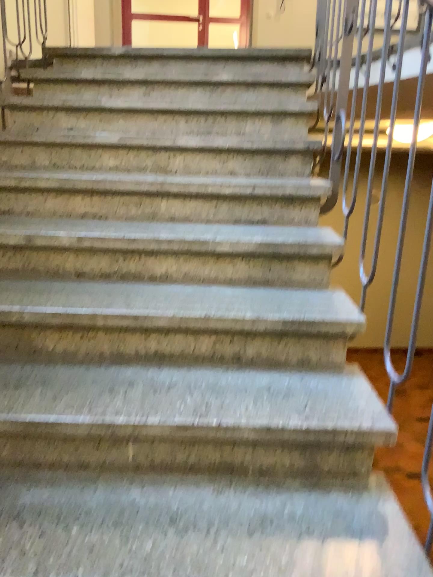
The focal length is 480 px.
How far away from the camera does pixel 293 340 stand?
56.3 inches

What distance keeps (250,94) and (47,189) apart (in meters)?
1.17

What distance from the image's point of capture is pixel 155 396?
1.27 meters

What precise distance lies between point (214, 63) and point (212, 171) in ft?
2.66

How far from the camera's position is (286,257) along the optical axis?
5.47ft

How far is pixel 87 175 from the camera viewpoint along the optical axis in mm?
2164

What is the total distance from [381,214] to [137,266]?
82 cm

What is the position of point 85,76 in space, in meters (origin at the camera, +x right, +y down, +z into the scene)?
(-0.74, -1.18, 2.74)

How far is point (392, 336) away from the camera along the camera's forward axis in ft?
3.90

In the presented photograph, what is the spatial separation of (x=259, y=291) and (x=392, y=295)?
1.62ft

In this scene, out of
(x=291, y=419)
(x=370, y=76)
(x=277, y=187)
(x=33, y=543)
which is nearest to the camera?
(x=33, y=543)

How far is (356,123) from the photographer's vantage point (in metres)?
1.54

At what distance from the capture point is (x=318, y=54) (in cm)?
216

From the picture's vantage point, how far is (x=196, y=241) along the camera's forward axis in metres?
1.73

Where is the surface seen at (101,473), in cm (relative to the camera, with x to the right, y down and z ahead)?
(-29, 49, 123)

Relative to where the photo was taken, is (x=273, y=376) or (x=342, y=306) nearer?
(x=273, y=376)

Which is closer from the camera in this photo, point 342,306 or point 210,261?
point 342,306

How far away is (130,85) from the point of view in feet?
8.77

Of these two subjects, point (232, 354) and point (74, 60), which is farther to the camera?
point (74, 60)

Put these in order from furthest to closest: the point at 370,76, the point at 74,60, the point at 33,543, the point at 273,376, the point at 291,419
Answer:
the point at 74,60 > the point at 370,76 > the point at 273,376 > the point at 291,419 > the point at 33,543

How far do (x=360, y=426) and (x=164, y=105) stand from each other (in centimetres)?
199

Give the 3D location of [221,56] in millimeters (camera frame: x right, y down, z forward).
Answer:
(30, -1243, 2639)

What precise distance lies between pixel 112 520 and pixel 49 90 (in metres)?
2.33
